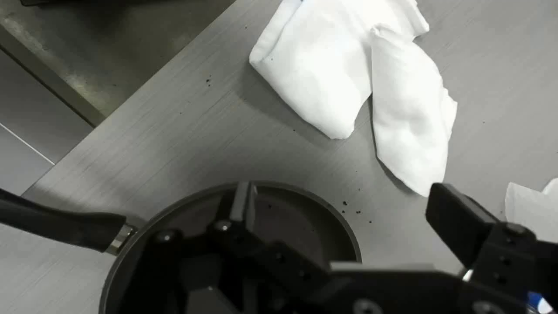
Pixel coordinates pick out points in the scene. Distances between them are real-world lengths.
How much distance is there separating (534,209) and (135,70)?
1294 millimetres

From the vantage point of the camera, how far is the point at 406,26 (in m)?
0.396

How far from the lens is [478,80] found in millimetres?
458

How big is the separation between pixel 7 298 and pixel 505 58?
70.6 centimetres

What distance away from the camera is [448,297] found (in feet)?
0.285

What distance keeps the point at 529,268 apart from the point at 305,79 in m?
0.301

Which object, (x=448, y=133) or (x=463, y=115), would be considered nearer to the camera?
(x=448, y=133)

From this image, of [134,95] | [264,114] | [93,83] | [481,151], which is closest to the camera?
[134,95]

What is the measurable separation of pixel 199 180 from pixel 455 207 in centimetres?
30.2

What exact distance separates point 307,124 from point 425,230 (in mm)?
278

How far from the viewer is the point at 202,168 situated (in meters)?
0.382

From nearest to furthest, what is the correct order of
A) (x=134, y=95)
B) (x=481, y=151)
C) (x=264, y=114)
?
(x=134, y=95) → (x=264, y=114) → (x=481, y=151)

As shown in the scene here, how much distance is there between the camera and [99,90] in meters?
1.229

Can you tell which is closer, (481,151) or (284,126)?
(284,126)

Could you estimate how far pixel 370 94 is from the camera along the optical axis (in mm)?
419

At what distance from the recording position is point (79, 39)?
117.8cm

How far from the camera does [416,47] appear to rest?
37.7 cm

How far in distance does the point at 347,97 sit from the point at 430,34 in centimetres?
14.6

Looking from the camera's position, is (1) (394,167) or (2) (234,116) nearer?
(2) (234,116)

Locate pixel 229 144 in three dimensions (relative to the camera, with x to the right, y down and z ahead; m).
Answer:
(-0.061, -0.017, 0.383)

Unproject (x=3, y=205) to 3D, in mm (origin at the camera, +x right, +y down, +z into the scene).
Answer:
(-244, 42, 282)

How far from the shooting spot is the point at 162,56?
125.7cm

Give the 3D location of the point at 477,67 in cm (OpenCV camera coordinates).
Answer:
(27.6, -12.8, 45.1)
